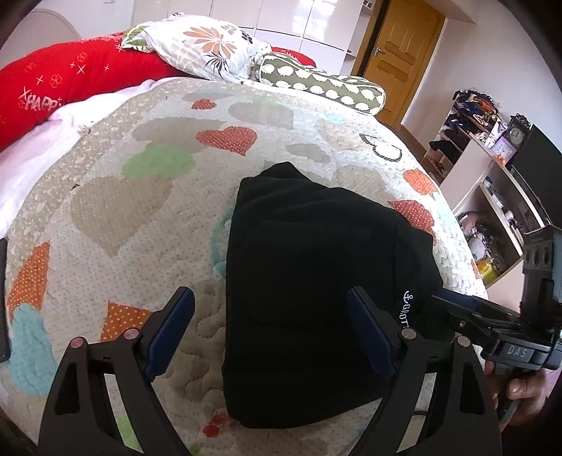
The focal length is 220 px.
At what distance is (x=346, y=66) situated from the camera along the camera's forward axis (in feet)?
6.35

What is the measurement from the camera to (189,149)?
0.854 feet

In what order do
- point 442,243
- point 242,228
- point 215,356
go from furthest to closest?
point 442,243
point 242,228
point 215,356

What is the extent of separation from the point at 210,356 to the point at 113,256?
0.12 meters

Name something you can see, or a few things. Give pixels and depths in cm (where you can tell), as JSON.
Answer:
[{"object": "red bolster", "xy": [63, 80]}, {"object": "wooden door", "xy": [397, 52]}, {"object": "clock", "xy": [503, 150]}, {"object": "heart-patterned quilt", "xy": [141, 196], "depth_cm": 19.4}, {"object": "black pants", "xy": [309, 281], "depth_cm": 12.9}, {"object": "floral pillow", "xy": [207, 48], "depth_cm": 42.7}]

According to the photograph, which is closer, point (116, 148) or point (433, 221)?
point (116, 148)

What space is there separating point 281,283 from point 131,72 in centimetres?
67.5

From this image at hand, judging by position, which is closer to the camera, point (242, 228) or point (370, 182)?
point (242, 228)

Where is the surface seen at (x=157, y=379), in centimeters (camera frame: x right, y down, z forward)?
(-7.3, 9.7, 10.1)

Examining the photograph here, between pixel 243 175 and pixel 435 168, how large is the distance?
91.79 inches

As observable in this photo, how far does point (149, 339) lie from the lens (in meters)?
0.07

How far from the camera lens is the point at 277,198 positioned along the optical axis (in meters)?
0.18

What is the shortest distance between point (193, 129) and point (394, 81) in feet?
9.70

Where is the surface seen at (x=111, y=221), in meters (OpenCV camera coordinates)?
(-0.153, -0.008, 0.168)

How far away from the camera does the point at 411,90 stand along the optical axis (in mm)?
2010

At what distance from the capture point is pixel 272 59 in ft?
1.55

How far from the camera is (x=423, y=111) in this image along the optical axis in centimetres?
199.1

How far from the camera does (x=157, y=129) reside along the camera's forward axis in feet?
0.92
